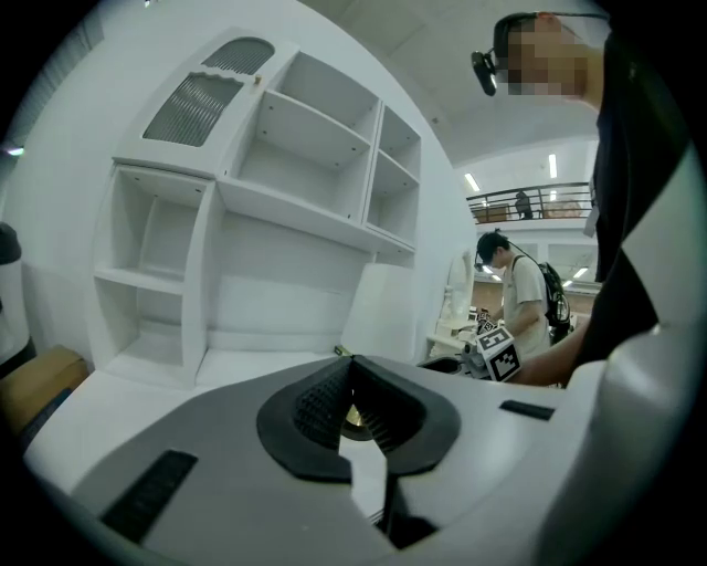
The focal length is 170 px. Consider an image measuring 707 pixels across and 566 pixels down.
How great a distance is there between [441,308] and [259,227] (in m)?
1.474

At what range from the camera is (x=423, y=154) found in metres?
0.683

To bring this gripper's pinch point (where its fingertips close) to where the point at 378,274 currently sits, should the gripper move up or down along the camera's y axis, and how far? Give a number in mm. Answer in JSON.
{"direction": "up", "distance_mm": 64}

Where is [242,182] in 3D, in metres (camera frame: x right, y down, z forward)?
(-0.254, -0.224, 0.311)

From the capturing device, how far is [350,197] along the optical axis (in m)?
0.553

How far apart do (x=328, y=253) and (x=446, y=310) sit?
121.3 cm

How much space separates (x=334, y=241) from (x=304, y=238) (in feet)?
0.453

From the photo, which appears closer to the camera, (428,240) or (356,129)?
(356,129)

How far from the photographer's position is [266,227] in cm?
56.7

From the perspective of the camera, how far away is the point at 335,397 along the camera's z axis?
0.084m

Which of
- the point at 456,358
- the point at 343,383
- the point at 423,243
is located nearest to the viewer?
the point at 343,383

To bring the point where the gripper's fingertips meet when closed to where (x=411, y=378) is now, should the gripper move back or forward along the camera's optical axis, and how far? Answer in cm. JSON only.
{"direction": "back", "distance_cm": 3.4}

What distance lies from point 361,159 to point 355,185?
0.355 feet

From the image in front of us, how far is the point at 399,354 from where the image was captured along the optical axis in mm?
296

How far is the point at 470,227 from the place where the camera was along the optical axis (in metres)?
1.790

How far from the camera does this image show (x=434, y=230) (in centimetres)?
119.8

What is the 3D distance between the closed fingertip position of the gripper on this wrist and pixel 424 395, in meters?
0.055

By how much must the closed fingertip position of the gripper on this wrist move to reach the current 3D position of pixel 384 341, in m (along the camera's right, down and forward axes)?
(0.052, 0.060, 0.185)

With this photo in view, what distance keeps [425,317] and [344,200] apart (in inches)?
41.06

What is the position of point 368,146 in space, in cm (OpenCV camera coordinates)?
(5.6, -47.9, 50.2)

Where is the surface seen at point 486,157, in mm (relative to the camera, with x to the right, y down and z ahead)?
(3240, -2972, 2826)

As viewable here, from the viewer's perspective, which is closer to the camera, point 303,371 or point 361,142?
point 303,371

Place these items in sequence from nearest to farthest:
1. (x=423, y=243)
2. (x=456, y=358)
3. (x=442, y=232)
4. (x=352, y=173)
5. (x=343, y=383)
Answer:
(x=343, y=383) < (x=456, y=358) < (x=352, y=173) < (x=423, y=243) < (x=442, y=232)

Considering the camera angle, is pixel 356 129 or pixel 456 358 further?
pixel 356 129

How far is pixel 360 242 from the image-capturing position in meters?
0.679

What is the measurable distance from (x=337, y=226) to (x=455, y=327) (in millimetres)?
1326

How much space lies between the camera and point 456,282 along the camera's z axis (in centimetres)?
145.1
